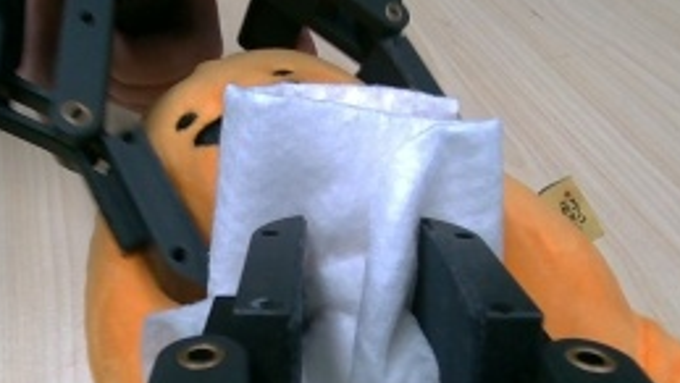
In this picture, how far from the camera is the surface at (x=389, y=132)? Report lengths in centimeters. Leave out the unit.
10
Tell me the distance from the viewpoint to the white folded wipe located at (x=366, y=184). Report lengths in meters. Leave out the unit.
0.10
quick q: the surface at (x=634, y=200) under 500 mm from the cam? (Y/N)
Y.
